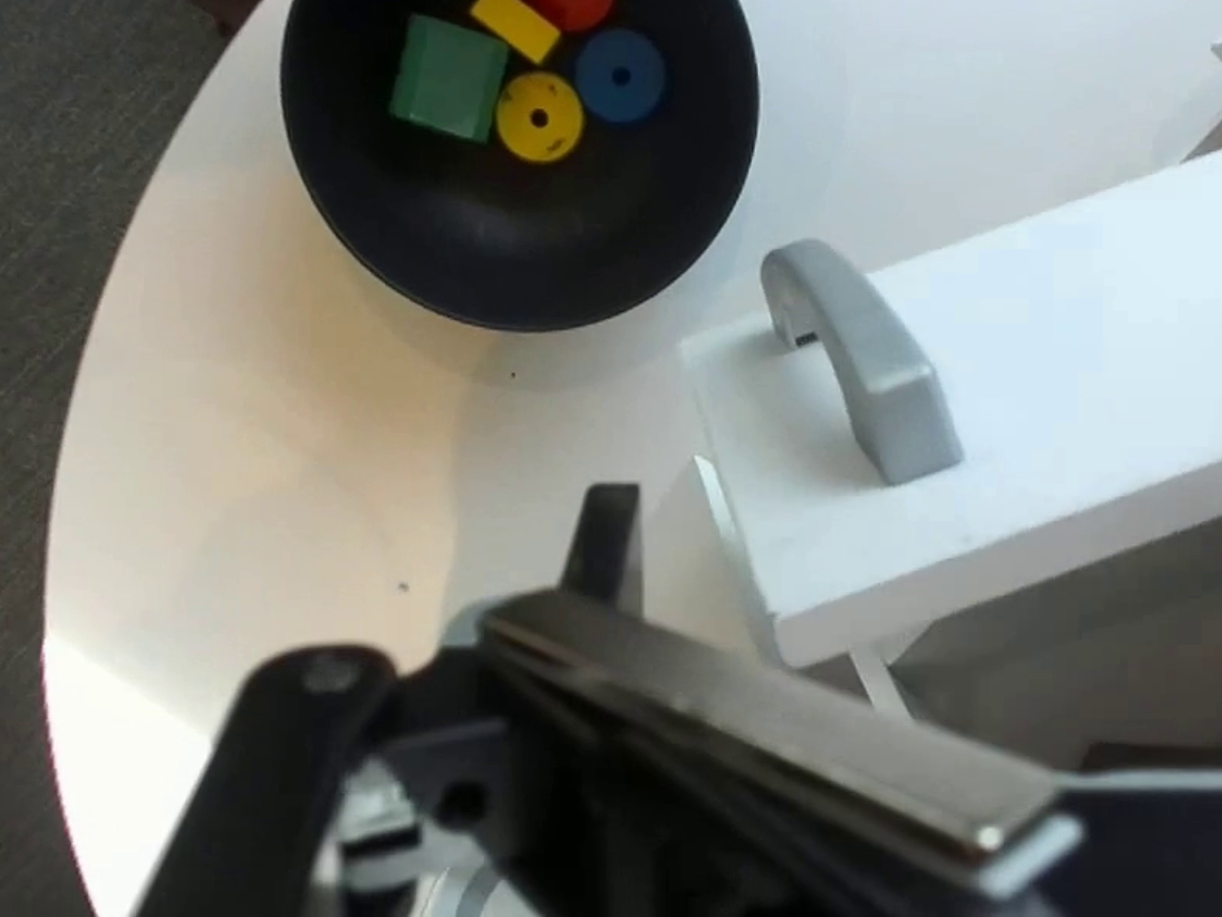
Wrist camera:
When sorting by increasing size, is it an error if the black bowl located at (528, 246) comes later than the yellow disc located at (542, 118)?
no
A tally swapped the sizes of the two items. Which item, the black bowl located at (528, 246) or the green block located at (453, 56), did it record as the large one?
the green block
